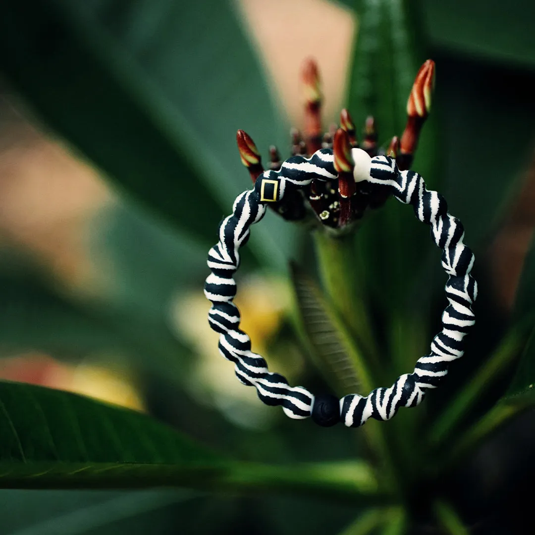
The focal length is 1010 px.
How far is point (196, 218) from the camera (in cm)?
36.4
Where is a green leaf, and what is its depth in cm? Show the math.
Pixel: (328, 338)
Edge pixels: (293, 266), (355, 392)
Size in the image = sqrt((355 - 293)^2 + (392 - 266)^2) = 140 px
True size: about 3.9 cm
Distance from the camera = focal length * true size / size in the image = 1010 * 3.9 / 140 = 28.1 cm
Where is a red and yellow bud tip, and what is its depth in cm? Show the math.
Pixel: (422, 91)
Edge pixels: (415, 116), (430, 59)
Size in the image = sqrt((430 - 415)^2 + (116 - 59)^2) = 59 px
True size: about 1.5 cm
Distance from the camera = focal length * true size / size in the image = 1010 * 1.5 / 59 = 25.7 cm
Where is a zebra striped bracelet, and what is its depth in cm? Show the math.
Pixel: (258, 364)
Edge pixels: (228, 216), (453, 360)
Size in the image = sqrt((453 - 228)^2 + (360 - 216)^2) = 267 px
True size: about 6.3 cm
Distance from the camera = focal length * true size / size in the image = 1010 * 6.3 / 267 = 23.8 cm
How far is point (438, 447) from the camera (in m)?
0.313
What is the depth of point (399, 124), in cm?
30.5
